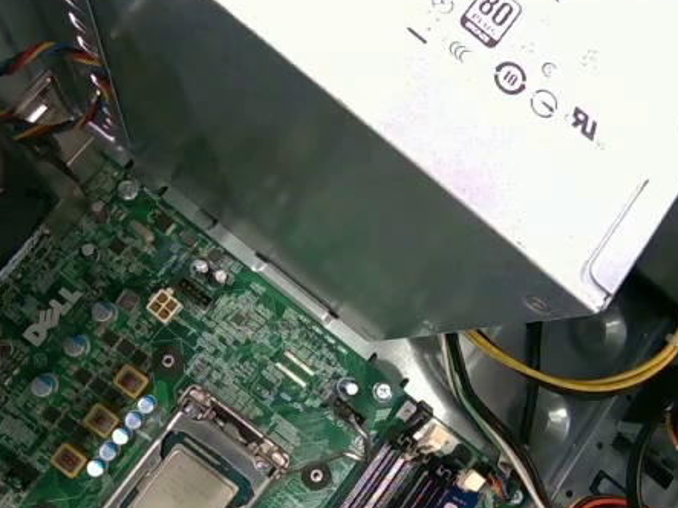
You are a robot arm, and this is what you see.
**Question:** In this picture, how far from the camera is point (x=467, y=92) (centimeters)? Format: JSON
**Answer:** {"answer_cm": 12.1}

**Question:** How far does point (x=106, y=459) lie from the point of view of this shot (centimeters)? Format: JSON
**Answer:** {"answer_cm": 21.4}

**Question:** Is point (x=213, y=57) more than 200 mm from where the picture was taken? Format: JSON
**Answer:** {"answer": false}

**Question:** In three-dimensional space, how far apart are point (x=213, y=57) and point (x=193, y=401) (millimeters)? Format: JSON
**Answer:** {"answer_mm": 142}

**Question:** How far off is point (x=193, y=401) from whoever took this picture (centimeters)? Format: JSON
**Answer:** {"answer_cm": 22.9}

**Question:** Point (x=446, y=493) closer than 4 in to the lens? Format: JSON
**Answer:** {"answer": false}

